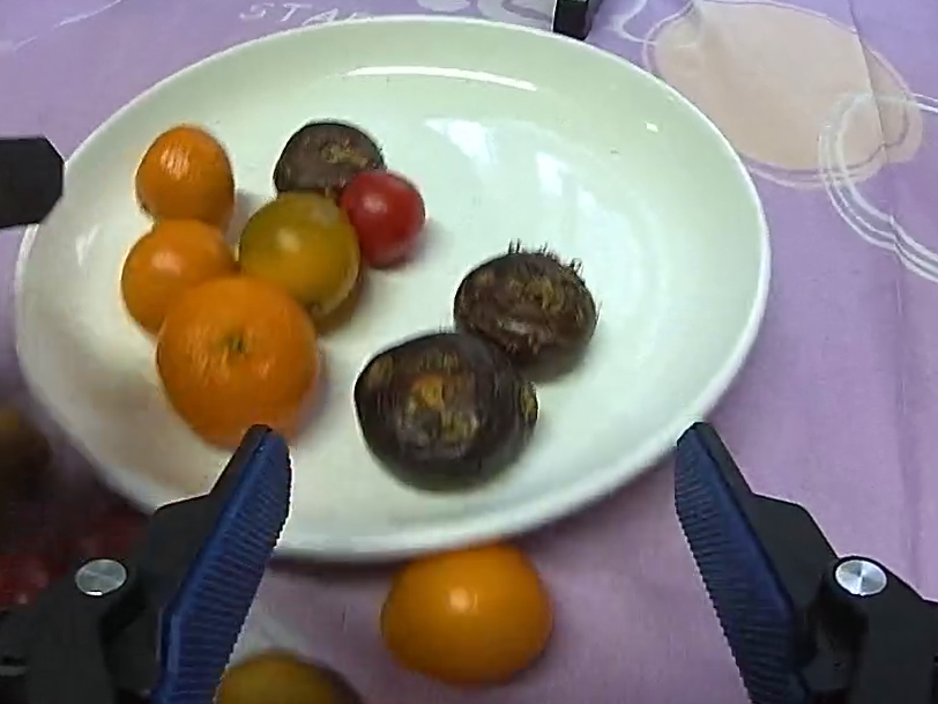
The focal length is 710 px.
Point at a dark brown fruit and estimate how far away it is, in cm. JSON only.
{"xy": [445, 413], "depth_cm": 17.1}
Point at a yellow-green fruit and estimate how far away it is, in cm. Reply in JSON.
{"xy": [278, 699], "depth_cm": 12.8}
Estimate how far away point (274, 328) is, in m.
0.177
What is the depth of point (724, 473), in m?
0.097
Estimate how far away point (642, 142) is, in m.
0.281
